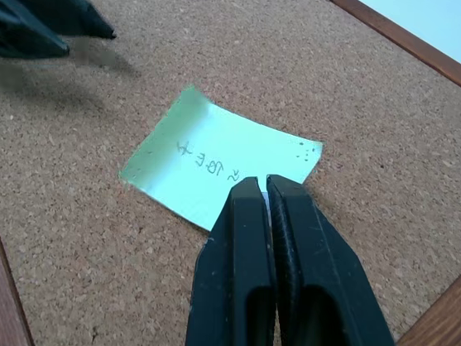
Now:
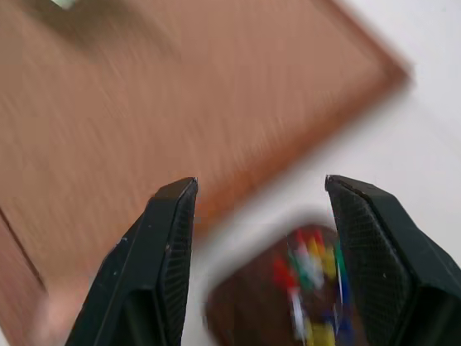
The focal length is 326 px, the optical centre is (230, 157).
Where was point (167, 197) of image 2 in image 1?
on the gripper
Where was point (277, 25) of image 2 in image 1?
[403, 118]
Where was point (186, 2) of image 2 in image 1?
[288, 104]
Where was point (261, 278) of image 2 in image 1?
out of view
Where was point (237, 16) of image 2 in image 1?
[350, 113]
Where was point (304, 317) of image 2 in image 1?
out of view
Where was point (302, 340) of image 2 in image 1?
out of view
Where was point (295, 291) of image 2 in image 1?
out of view
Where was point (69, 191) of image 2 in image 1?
out of view
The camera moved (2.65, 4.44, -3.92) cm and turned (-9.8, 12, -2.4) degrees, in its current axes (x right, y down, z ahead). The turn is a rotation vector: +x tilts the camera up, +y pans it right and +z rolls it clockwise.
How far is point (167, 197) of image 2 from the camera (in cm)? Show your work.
Same point in image 1: it moves with the camera, so can't triangulate
Depth ≈ 8.1 cm
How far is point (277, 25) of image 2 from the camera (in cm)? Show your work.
Same point in image 1: (403, 118)
Lens distortion: small
Without the rotation = (403, 118) rotated by (9.8, -12, 2.4) degrees = (330, 71)
Shift in x = 330 - 277 = 53 px
Pixels from centre = 330 - 230 = 100 px
Depth = (focal length * move right - pixels from centre * move ahead) / shift = (326 * 2.65 - 100 * (-3.92)) / 53 = (863.9 - (-392)) / 53 = 1255.9 / 53 = 23.7 cm
